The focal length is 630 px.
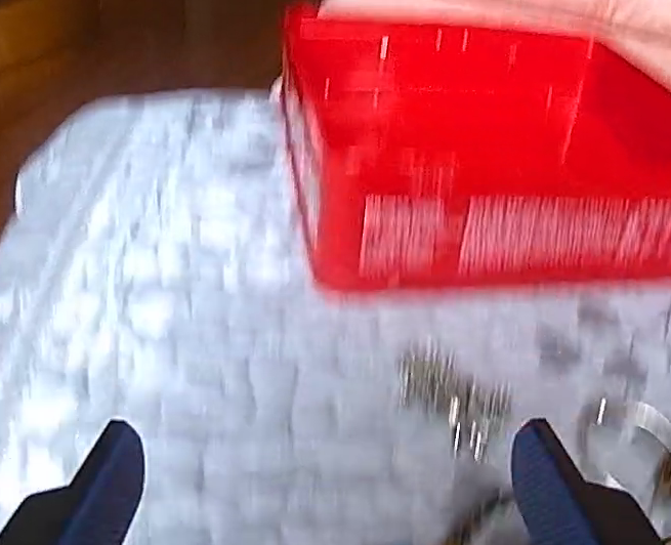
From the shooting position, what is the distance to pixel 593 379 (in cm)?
25.0

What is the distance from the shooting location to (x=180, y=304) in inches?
10.62

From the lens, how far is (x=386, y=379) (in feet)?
0.801

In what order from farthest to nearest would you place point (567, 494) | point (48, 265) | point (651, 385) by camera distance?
1. point (48, 265)
2. point (651, 385)
3. point (567, 494)

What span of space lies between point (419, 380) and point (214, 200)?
0.516ft

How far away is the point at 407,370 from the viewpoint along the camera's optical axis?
24.9 centimetres

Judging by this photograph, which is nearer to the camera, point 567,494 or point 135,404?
point 567,494

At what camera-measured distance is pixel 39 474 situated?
0.635 feet

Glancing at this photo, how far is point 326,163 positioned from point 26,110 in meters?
1.569

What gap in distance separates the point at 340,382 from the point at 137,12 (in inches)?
94.36

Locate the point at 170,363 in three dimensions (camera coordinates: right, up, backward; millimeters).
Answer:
(-65, -36, -242)

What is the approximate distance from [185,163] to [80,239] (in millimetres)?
91

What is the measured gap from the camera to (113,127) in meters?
0.401

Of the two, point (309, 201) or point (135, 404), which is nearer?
point (135, 404)

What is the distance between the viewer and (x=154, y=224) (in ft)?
1.032

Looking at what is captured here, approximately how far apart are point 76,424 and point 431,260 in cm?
15.9

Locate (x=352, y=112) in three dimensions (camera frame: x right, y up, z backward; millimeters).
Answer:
(13, 114, -440)

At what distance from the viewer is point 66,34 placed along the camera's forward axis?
1842 millimetres

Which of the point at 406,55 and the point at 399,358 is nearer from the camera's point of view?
the point at 399,358

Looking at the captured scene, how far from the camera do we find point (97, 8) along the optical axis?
6.608ft

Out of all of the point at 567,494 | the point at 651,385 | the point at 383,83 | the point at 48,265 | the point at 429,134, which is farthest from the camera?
the point at 383,83

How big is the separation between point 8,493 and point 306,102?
20.6 centimetres

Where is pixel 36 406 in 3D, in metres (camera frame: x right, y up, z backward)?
(-0.113, -0.051, -0.217)
